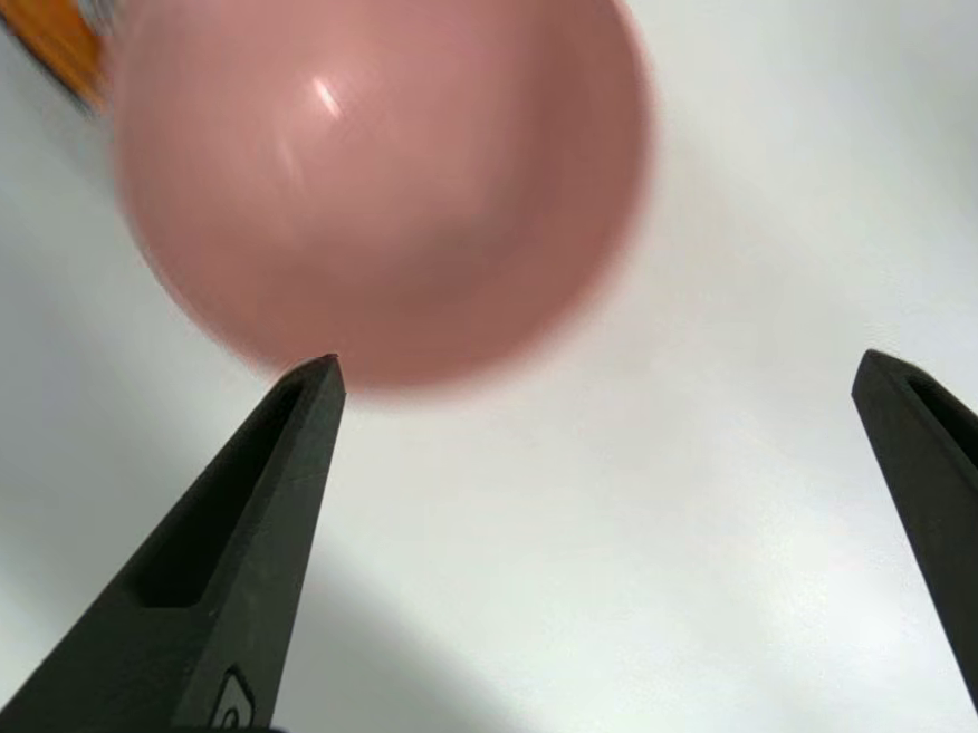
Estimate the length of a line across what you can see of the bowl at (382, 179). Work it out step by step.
Real size ≈ 15.4 cm
Opposite edges: (121, 196), (643, 196)
Apparent size = 643 - 121 = 522 px
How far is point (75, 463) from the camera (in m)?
0.271
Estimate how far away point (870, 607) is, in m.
0.296
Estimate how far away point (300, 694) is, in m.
0.282
